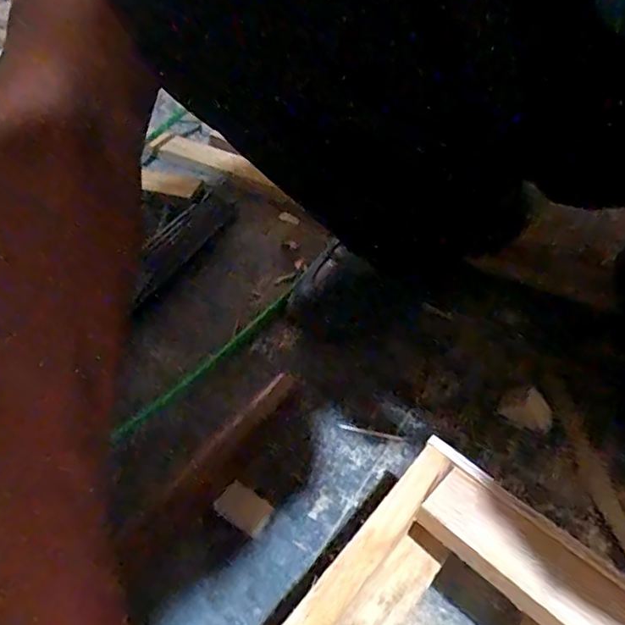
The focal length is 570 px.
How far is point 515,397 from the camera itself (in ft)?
1.54

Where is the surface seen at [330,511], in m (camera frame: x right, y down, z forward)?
(0.013, 0.140, 0.402)

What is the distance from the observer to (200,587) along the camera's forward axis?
36.0 centimetres

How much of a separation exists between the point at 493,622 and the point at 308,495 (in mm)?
137

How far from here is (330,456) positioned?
0.43m

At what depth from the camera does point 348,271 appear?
0.52 meters

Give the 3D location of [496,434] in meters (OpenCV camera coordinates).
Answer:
(0.145, 0.097, 0.457)

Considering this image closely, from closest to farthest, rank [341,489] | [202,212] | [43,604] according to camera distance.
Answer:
[43,604] → [341,489] → [202,212]

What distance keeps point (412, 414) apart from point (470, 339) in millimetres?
83

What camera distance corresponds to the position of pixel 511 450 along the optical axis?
451 millimetres

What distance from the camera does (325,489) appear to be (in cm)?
41.3

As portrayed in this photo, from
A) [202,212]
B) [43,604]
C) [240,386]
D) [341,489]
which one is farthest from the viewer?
[202,212]

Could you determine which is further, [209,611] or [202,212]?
[202,212]

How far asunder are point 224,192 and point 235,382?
0.770 feet

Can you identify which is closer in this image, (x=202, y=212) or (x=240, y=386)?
(x=240, y=386)

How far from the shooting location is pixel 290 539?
38.5 cm

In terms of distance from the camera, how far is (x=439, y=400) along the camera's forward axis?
18.33 inches

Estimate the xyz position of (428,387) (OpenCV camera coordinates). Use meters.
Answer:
(0.095, 0.062, 0.471)

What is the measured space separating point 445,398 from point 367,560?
7.47 inches

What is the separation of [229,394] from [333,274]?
14.5 centimetres

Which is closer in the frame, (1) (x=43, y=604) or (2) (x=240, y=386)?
(1) (x=43, y=604)

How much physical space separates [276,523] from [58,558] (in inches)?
5.51

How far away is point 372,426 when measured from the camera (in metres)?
0.46
